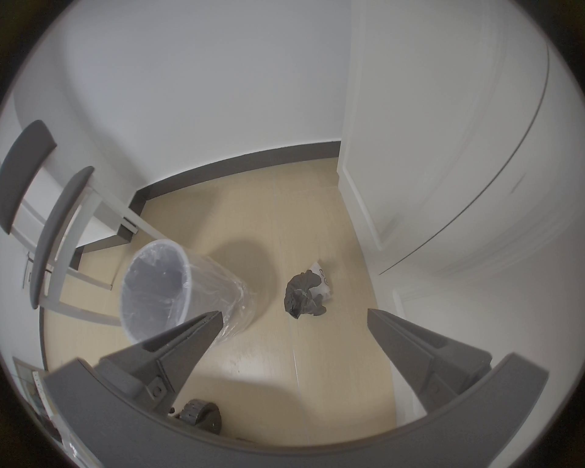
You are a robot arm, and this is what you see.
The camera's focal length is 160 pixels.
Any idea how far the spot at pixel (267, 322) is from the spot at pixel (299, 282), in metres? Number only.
0.194

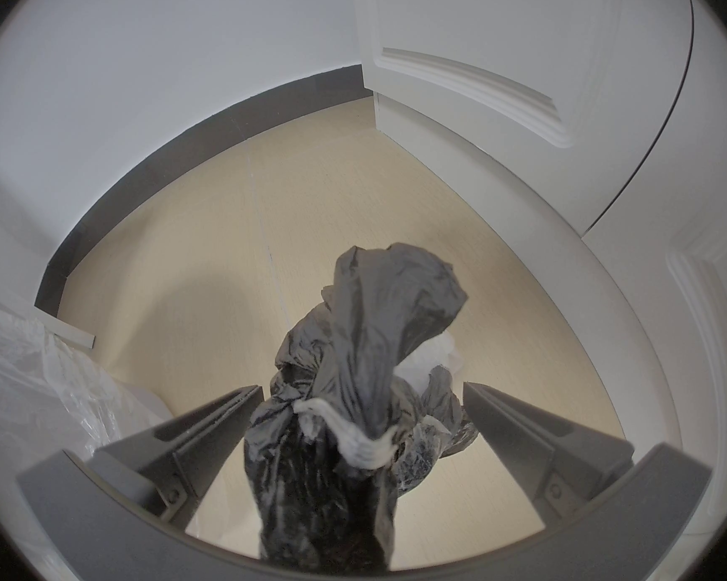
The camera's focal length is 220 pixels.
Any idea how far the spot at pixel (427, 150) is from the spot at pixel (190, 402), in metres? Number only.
0.443

